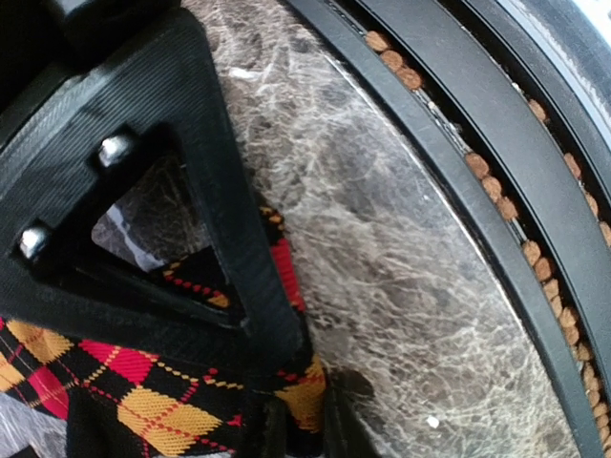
**What's the camera's distance to the surface at (496, 117)? A rough figure will do.**
8 centimeters

**Next, the distance between the surface at (514, 273) and the surface at (425, 30). A rough figure will do.**
8 centimeters

**How far does the surface at (444, 287) lie from the point of view of this shot? A rough figure will do.**
9 centimeters

**How far does the surface at (425, 30) lie from the point of view of this shot? A rough figure will do.**
8 centimeters

